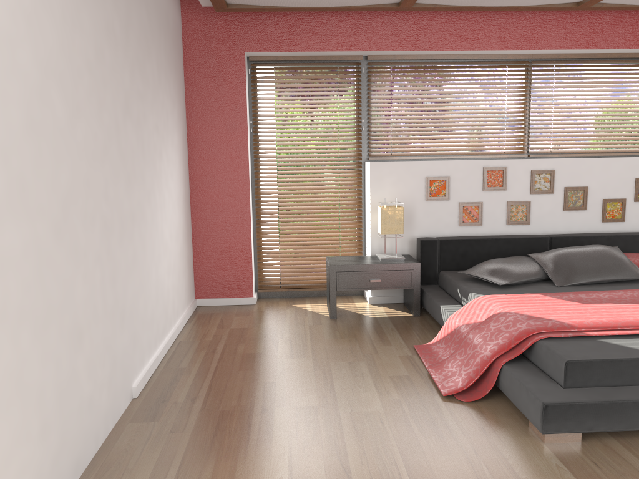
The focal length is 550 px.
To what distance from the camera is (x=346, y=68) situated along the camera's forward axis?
472 centimetres

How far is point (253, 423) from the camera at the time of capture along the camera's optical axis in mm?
2575

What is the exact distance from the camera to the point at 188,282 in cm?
445

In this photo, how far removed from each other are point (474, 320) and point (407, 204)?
5.10 feet

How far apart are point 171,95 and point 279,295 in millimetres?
1971

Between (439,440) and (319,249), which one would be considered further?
(319,249)

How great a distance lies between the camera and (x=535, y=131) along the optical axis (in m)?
4.89

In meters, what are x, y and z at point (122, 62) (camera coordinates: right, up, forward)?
(-1.01, 0.91, 2.83)

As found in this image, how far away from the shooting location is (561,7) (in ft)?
14.1

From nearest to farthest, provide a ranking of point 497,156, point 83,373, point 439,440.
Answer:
1. point 83,373
2. point 439,440
3. point 497,156

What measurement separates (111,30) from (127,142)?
55 centimetres

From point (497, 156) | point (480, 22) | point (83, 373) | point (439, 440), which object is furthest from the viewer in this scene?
point (497, 156)

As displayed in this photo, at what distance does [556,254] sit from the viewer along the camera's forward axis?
406 centimetres

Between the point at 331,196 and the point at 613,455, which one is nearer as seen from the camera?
the point at 613,455

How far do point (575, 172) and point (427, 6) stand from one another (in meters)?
1.86

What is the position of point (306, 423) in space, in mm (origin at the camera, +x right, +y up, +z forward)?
(-59, -852, 2558)

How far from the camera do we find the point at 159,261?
3.51m

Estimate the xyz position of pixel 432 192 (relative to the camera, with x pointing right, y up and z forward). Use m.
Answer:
(0.95, 0.39, 4.62)

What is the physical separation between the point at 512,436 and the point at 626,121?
3680 millimetres

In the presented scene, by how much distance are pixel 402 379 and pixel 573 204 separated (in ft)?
8.52

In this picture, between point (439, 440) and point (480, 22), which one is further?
point (480, 22)

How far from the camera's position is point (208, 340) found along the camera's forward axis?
381cm

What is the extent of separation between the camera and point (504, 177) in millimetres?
4630
